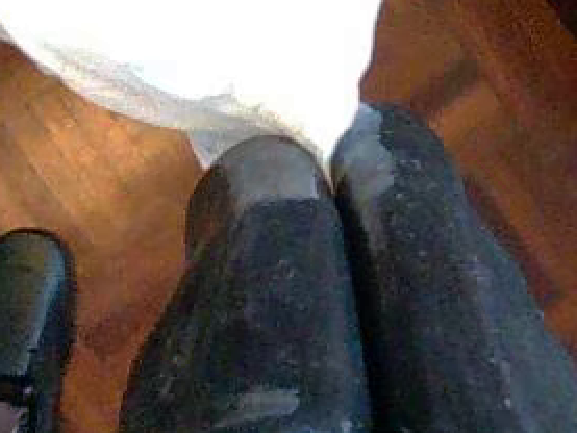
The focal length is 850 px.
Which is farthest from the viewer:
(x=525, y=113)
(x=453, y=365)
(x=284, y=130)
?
(x=525, y=113)

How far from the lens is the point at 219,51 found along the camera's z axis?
91 mm

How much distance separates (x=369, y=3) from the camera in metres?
0.102

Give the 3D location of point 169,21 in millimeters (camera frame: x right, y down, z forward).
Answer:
(-13, -21, 92)

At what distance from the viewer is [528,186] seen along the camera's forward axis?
0.658 m

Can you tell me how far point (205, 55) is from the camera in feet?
0.300

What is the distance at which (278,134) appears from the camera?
0.291 ft

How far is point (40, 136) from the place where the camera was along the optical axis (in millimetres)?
656

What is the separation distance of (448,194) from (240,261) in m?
0.024

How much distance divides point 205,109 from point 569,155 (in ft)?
1.996

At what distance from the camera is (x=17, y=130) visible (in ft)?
2.158

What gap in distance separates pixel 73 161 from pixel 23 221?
2.51 inches

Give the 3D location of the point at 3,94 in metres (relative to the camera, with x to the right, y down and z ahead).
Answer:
(-0.223, -0.095, 0.661)

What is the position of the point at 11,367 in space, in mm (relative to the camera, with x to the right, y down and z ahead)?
(-197, 108, 600)

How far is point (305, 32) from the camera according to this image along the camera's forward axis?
9.4 centimetres

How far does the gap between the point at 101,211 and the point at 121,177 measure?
1.23 inches

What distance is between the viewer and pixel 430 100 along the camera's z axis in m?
0.659

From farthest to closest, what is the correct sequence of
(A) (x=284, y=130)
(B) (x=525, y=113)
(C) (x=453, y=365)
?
(B) (x=525, y=113)
(A) (x=284, y=130)
(C) (x=453, y=365)

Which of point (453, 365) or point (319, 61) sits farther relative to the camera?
point (319, 61)

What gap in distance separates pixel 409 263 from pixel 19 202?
0.644m

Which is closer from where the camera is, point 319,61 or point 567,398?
point 567,398

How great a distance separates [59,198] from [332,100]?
0.607 metres
